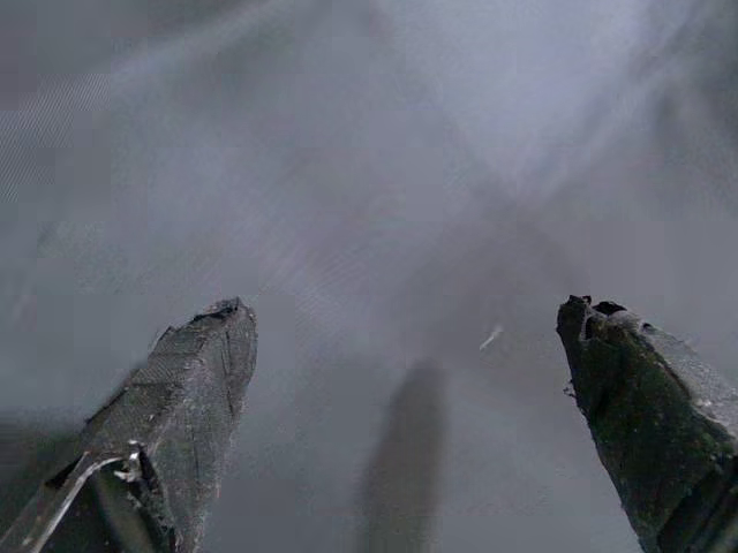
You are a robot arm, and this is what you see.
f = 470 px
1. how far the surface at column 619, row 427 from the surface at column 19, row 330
117 millimeters
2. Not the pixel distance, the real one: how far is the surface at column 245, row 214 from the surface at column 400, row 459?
78 millimeters
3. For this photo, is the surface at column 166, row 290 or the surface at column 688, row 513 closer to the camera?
The surface at column 688, row 513
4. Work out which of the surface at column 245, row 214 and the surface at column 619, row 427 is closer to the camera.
The surface at column 619, row 427
